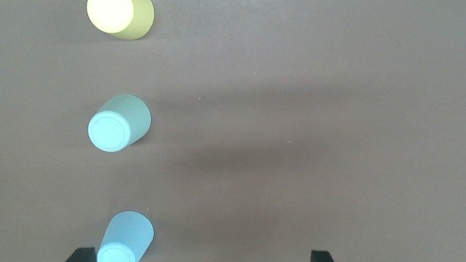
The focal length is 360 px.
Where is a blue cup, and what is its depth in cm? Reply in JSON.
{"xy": [123, 244], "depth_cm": 51.7}
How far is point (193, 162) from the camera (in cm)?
57.2
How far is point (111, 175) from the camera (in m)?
0.58
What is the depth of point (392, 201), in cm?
59.1
